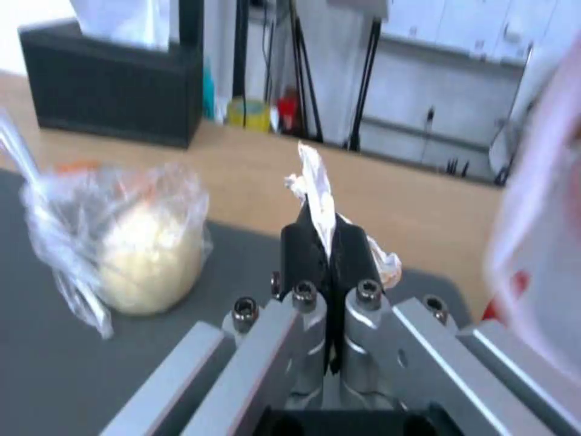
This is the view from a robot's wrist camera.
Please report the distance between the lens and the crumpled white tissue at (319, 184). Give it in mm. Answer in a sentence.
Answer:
The crumpled white tissue at (319, 184) sits 133 millimeters from the camera.
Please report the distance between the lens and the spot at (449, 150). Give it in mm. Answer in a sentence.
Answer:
The spot at (449, 150) sits 2716 millimeters from the camera.
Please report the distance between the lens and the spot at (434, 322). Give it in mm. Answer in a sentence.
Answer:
The spot at (434, 322) sits 75 millimeters from the camera.
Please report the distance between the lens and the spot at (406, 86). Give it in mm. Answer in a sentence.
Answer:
The spot at (406, 86) sits 2584 millimeters from the camera.
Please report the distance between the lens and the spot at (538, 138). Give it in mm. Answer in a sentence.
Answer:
The spot at (538, 138) sits 104 millimeters from the camera.
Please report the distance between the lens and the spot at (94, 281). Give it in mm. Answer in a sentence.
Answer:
The spot at (94, 281) sits 206 millimeters from the camera.
